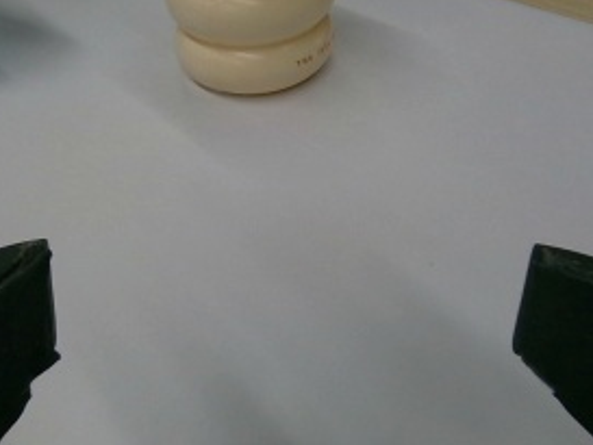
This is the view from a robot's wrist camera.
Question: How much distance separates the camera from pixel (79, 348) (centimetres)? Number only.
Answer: 18.2

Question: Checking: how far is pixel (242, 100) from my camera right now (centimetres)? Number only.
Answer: 29.1

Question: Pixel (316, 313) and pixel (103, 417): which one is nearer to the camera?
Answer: pixel (103, 417)

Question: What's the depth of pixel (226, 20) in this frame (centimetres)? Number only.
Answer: 25.2

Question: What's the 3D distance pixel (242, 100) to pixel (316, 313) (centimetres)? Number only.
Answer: 15.4

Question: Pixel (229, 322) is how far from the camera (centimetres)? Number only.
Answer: 19.1

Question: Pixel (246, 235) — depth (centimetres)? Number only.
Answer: 22.1

